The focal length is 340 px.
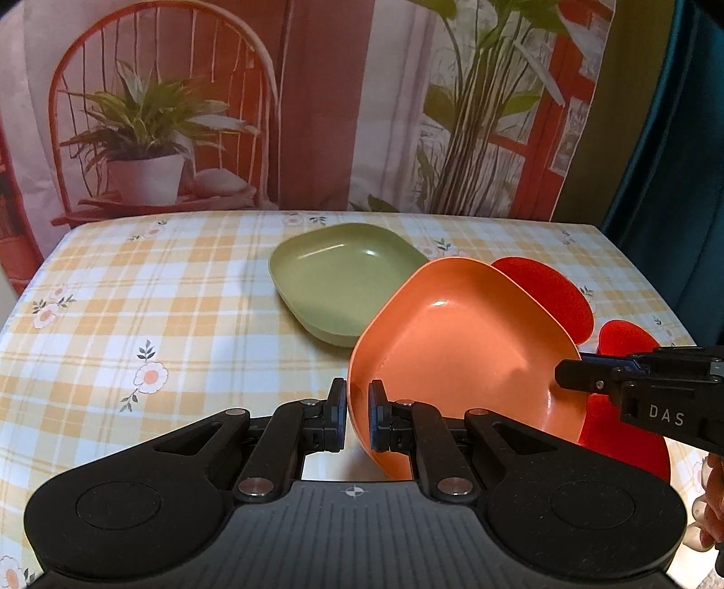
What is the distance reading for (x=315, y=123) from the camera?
443 mm

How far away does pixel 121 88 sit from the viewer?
33.3 centimetres

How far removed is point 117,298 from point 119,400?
0.128 meters

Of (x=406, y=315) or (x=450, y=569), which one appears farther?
(x=406, y=315)

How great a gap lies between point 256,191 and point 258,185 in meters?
0.010

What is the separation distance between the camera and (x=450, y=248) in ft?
1.370

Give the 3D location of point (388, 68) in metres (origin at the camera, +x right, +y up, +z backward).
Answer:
(0.047, 0.333, -0.387)

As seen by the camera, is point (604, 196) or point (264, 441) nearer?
point (264, 441)

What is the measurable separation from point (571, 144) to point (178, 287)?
0.657m

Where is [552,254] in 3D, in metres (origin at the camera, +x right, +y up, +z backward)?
(0.299, 0.079, -0.446)

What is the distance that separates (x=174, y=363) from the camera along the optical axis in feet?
0.830

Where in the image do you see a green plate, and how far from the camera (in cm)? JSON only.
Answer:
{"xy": [334, 281], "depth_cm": 33.9}

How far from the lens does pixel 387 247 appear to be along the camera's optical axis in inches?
14.43

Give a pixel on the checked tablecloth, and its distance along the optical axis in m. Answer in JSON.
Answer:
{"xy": [158, 317], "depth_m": 0.285}

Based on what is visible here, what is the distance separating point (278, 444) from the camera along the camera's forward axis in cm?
7.6

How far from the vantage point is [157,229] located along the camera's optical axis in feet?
1.286

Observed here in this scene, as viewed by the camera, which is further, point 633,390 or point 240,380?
point 240,380

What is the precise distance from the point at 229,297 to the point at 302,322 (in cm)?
8.9

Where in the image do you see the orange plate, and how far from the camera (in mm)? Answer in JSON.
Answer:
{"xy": [457, 349], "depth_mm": 207}

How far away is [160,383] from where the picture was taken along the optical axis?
23.8 cm
